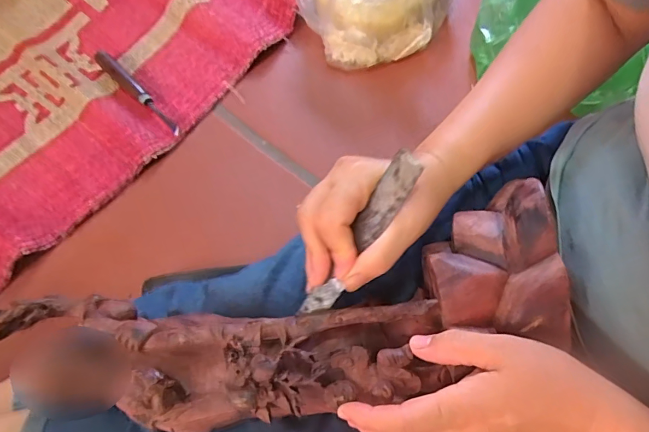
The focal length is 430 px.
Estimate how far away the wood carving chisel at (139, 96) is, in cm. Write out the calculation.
Endpoints: (96, 52), (180, 134)
Actual span ≈ 16.6 cm
Span in pixels = √((180 − 96)² + (134 − 52)²) = 117 px
Distance = focal length × actual span ÷ span in pixels = 430 × 16.6 ÷ 117 = 61.0 cm
